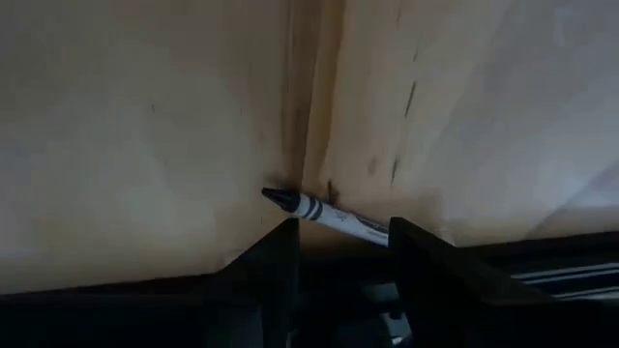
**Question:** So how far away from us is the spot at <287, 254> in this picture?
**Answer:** approximately 8.5 centimeters

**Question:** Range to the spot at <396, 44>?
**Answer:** approximately 7.3 centimeters

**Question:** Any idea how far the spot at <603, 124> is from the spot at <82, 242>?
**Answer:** approximately 18.8 centimeters

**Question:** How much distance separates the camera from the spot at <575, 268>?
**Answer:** approximately 17.7 centimeters

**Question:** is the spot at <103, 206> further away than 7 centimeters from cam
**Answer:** yes

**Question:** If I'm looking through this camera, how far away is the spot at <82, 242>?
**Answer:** approximately 11.1 centimeters

